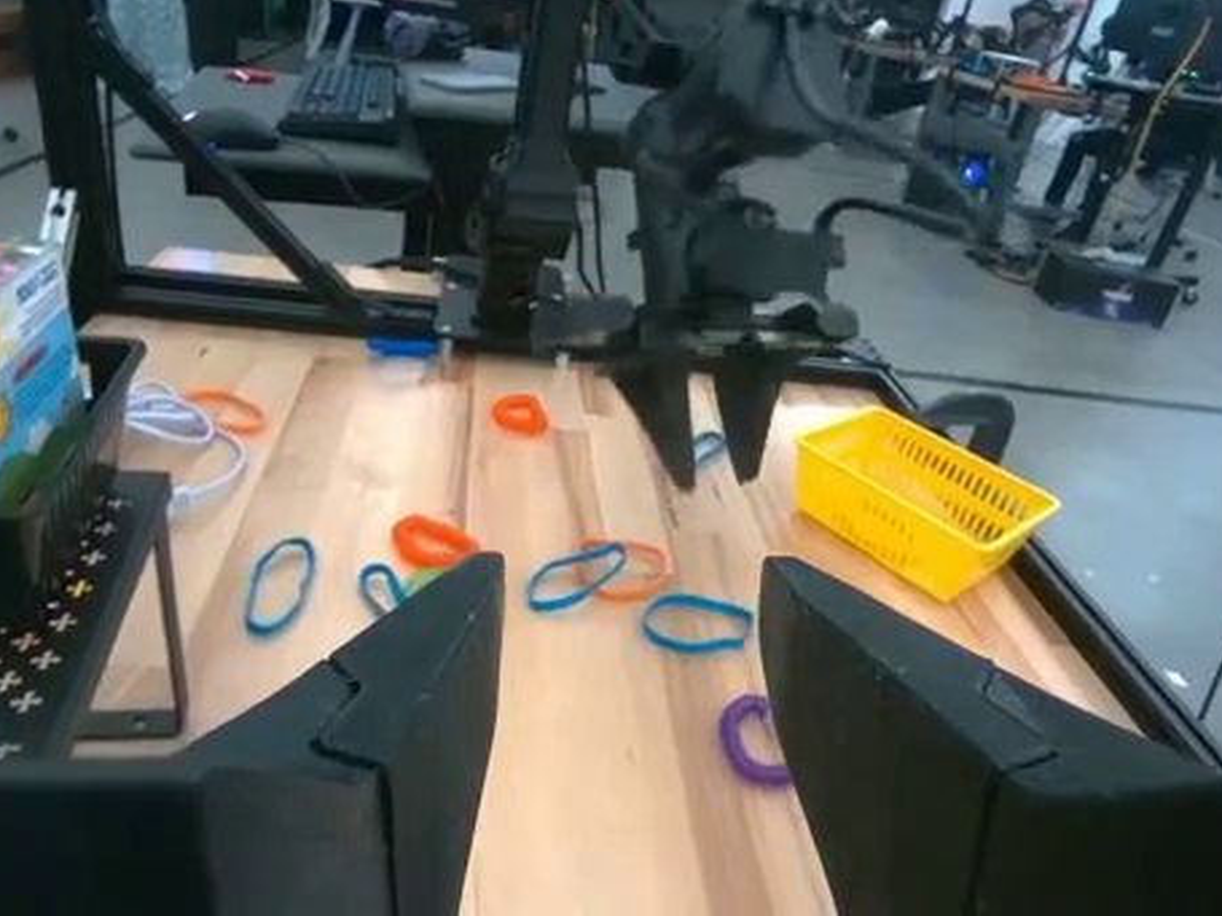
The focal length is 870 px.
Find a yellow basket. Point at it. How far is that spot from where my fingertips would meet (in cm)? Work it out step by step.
Where the fingertips would meet: pixel (648, 585), depth ≈ 10.9 cm
Yellow basket: pixel (909, 468), depth ≈ 66.6 cm
Ahead = object depth − fingertip depth = 66.6 − 10.9 = 55.7 cm
Right of the fingertips ≈ 25.4 cm
Down from the fingertips ≈ 0.6 cm
Straight-line distance = √(ahead² + right² + down²) = √(55.7² + 25.4² + 0.6²) = 61.2 cm
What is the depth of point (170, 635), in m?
0.36
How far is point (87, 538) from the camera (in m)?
0.29
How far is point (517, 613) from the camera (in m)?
0.50
